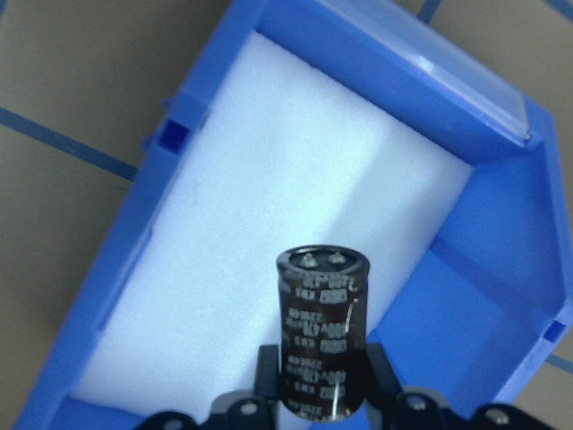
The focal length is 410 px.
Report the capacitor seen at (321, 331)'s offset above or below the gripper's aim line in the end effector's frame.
Up 1.0in

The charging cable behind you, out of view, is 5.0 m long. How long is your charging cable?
The charging cable is 5.0 m long.

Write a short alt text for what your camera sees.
A robot gripper holds a dark cylindrical component above an open blue container with a white lining.

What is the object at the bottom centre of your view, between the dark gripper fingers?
It is a black cylindrical electrolytic capacitor with pale printed markings.

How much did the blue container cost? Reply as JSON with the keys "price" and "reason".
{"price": null, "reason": "I can't tell what the container cost from a photo."}

